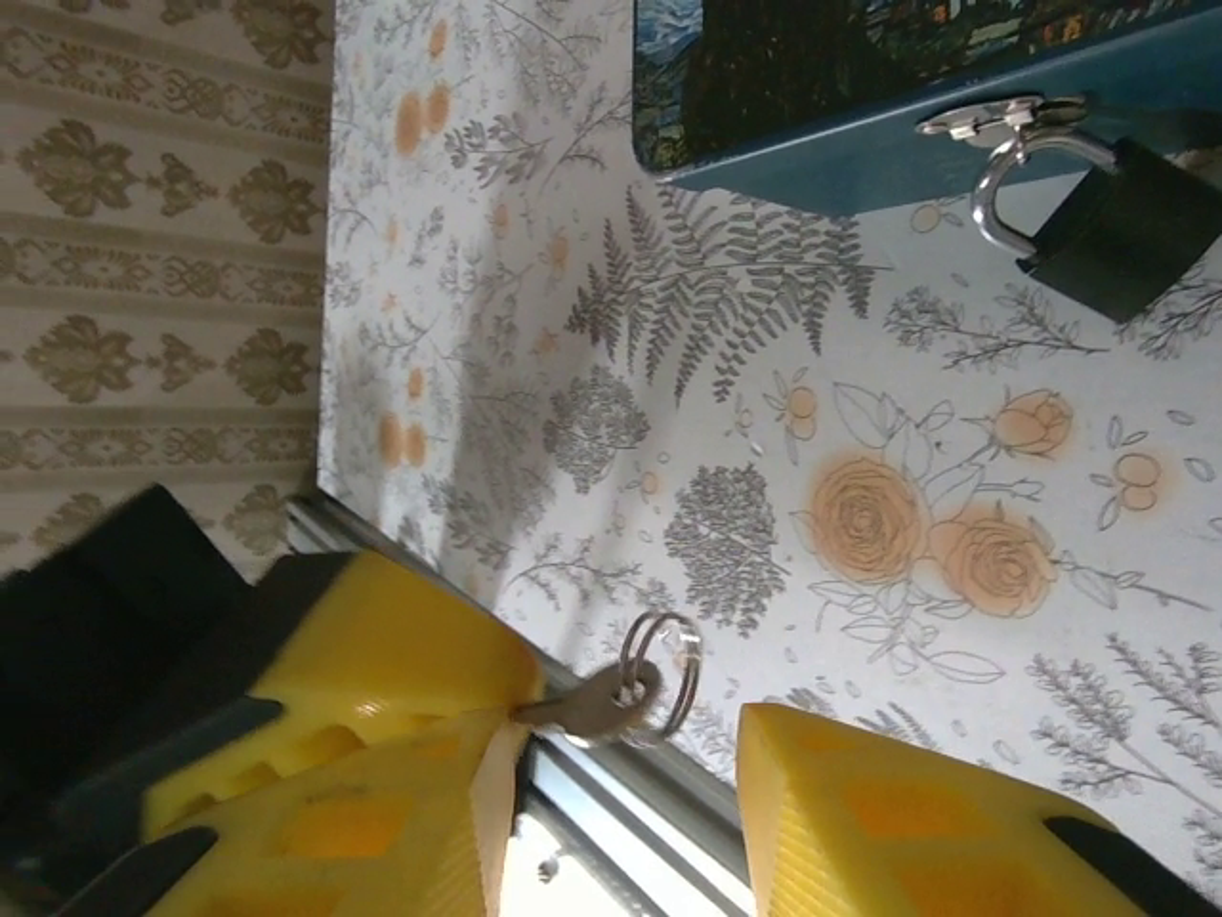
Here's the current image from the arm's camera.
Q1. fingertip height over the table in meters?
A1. 0.147

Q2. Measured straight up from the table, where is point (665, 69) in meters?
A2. 0.075

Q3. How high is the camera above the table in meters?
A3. 0.206

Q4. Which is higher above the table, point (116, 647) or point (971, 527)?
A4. point (116, 647)

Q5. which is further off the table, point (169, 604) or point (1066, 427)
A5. point (169, 604)

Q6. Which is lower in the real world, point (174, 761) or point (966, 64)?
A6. point (966, 64)

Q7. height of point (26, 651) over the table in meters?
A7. 0.205

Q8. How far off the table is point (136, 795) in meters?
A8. 0.190

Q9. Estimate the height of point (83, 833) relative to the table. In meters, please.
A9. 0.198

